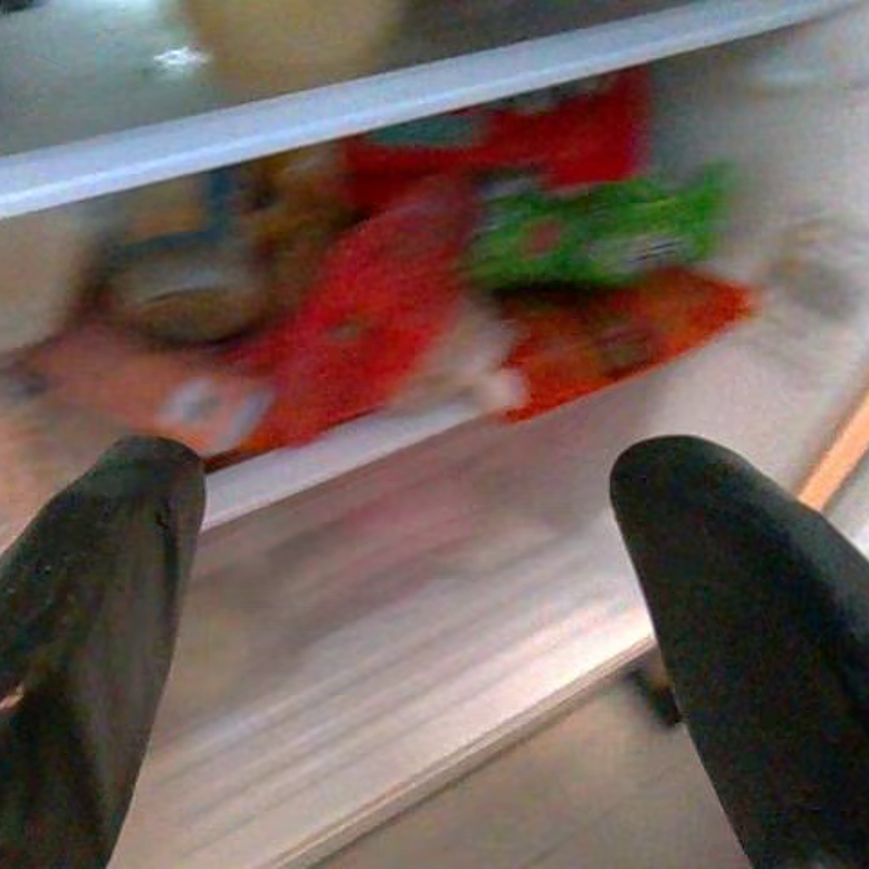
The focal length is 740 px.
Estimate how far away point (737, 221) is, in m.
0.456
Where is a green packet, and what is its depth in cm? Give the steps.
Position in the image: (607, 234)
Edges: (597, 188), (603, 282)
Size in pixels = √((603 - 597)² + (282 - 188)²) = 94 px
Real size ≈ 5.1 cm
Depth = focal length × real size / size in pixels = 740 × 5.1 / 94 = 40.1 cm
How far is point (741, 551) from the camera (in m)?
0.073
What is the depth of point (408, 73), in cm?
29.6
